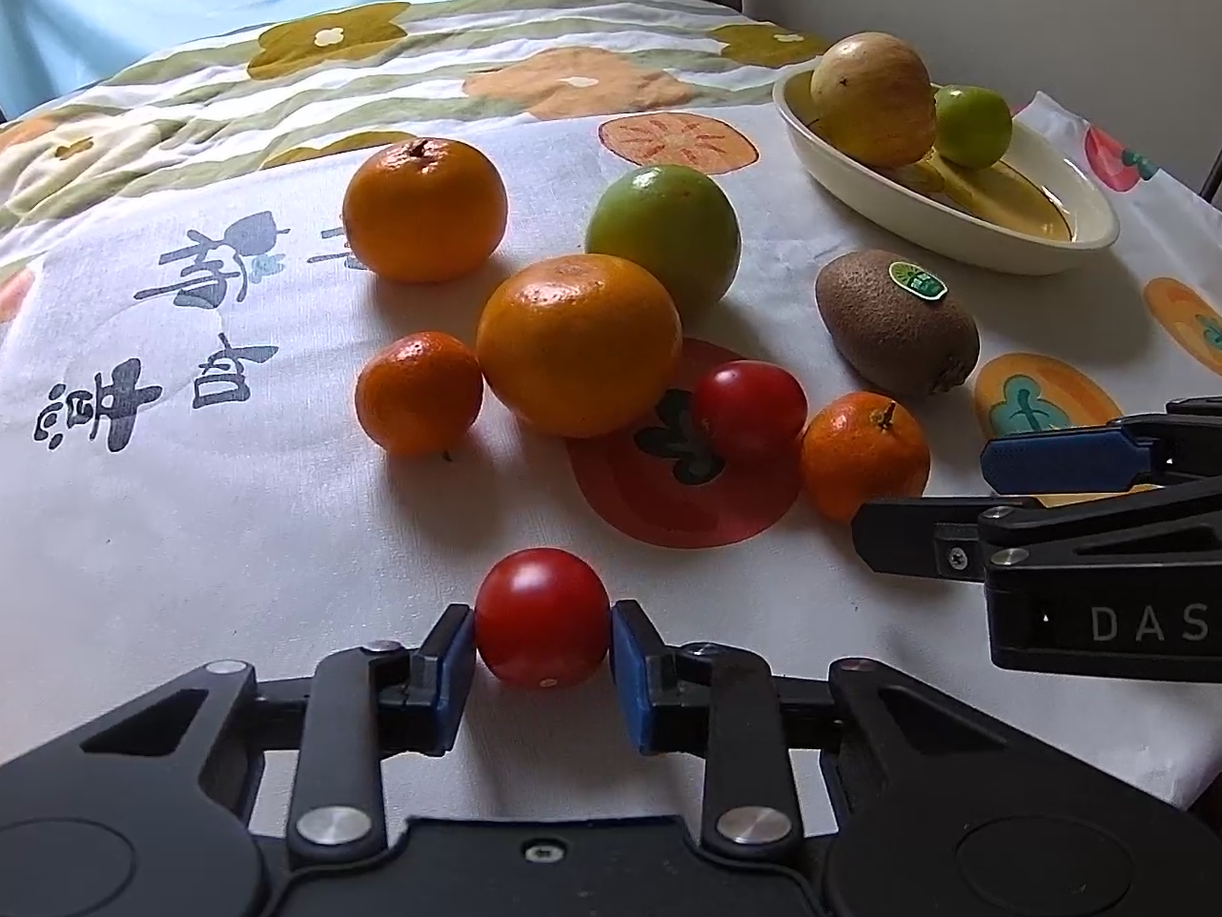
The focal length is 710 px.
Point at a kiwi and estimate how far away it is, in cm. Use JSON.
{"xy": [908, 343], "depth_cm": 20.2}
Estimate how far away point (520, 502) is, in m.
0.20
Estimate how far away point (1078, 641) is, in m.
0.09
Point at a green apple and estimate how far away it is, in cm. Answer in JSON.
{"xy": [664, 218], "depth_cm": 21.5}
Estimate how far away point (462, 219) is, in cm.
23.8
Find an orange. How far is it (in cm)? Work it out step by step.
Location: (580, 338)
Opposite edges: (488, 383), (673, 306)
Span in pixels = √((673 − 488)² + (383 − 306)²) = 200 px
Real span ≈ 5.6 cm
Distance from the camera = focal length × real span / span in pixels = 710 × 5.6 / 200 = 19.9 cm
